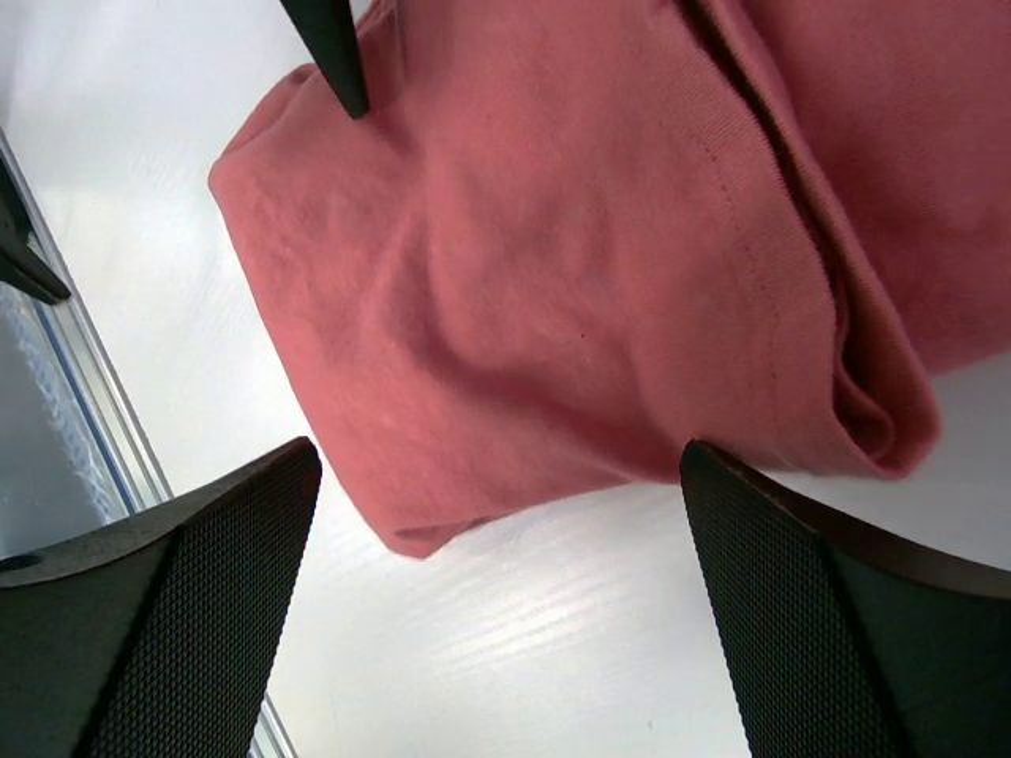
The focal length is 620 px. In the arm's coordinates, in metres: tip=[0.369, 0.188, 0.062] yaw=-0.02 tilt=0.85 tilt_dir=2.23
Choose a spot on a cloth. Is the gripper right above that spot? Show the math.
Cloth: at (612, 229)
Spot straight below the gripper: (552, 425)
Gap right in the picture ≈ 0.015 m
Gap up in the picture ≈ 0.053 m
Picture right, in the arm's axes = (cos(yaw), sin(yaw)) = (cos(-0.02), sin(-0.02)) = (1.000, -0.020)
Picture up, in the arm's axes = (-sin(yaw), cos(yaw)) = (0.020, 1.000)
Move = gap right · picture right + gap up · picture up = 0.015 · (1.000, -0.020) + 0.053 · (0.020, 1.000) = (0.016, 0.053) m
New position = tip + move = (0.369, 0.188) + (0.016, 0.053) = (0.385, 0.241) m
Distance to move = √(0.016² + 0.053²) = 0.055 m
Lined up (within 0.02 m)? 0.055 ≥ 0.02, so no
